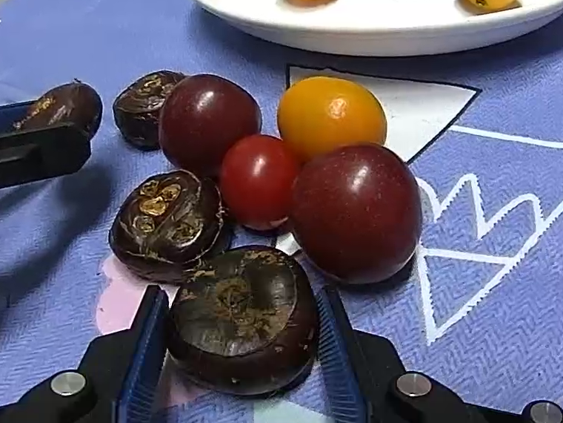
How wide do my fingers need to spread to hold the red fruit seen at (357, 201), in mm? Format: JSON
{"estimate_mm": 36}
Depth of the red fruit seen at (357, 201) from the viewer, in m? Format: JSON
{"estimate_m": 0.114}
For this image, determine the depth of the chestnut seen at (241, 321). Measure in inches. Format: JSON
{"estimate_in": 4.3}
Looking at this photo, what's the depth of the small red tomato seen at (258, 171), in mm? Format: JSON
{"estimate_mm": 145}
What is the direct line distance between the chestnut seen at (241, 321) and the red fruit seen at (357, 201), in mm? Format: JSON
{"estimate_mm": 42}
